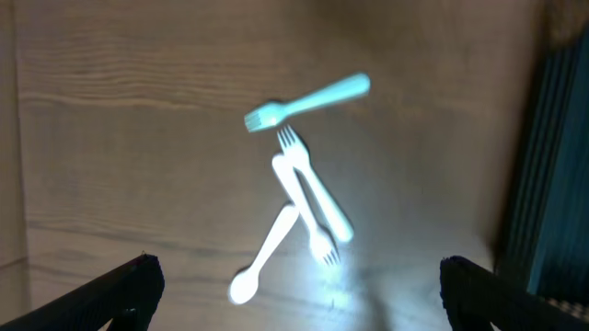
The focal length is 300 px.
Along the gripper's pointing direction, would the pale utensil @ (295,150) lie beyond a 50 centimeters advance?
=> No.
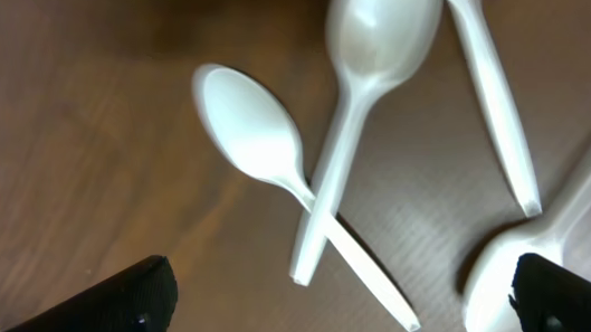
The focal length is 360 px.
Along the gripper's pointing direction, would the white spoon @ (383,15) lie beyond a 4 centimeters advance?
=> Yes.
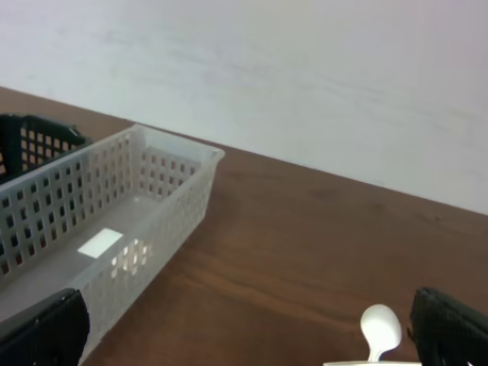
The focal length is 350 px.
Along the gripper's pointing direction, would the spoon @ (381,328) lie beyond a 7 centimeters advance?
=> Yes.
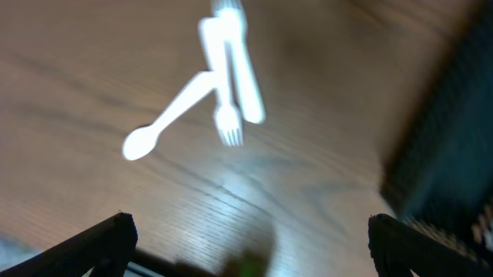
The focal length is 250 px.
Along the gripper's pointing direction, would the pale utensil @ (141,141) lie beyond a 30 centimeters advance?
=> No.
